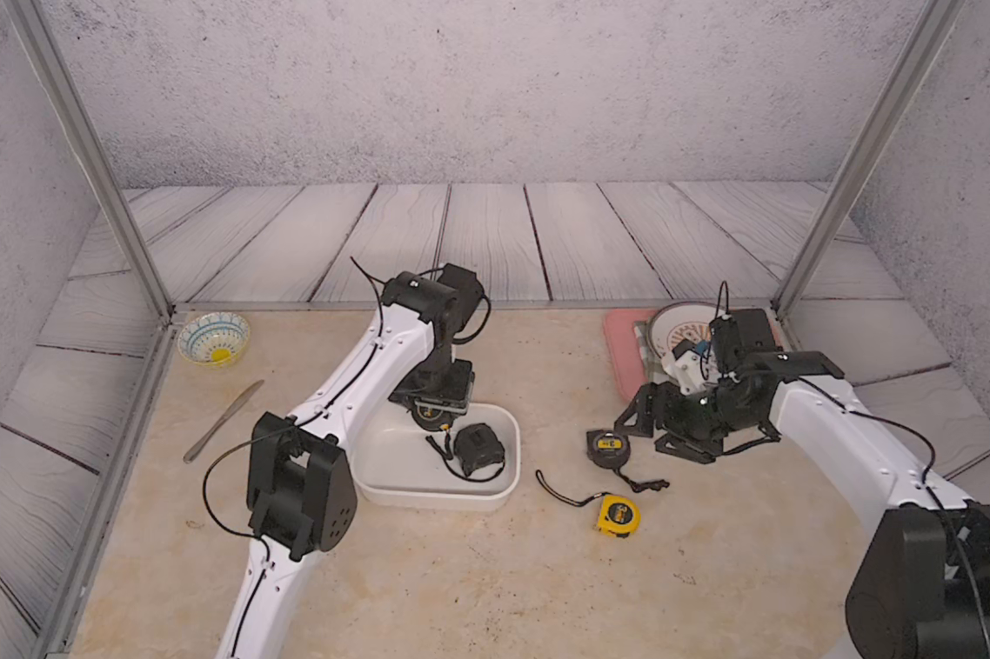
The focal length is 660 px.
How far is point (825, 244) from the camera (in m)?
1.138
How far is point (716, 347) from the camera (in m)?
0.754
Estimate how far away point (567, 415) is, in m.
1.082
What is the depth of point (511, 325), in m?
1.217
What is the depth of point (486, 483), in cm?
99.7
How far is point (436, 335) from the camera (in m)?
0.715
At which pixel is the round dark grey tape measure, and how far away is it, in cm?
(609, 449), 99.3 cm
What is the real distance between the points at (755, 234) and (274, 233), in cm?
85.2
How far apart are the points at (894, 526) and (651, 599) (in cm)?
47.7
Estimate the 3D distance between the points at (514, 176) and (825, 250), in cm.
56.6
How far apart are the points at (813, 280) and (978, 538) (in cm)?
81.5
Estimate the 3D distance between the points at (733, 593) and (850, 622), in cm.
40.1
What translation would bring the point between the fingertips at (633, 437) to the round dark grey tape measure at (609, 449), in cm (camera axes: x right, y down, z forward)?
-0.4, 3.3, 11.0
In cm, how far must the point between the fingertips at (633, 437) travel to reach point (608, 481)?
13.6
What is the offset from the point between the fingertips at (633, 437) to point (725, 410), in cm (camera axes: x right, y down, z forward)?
5.9, -4.9, -14.8
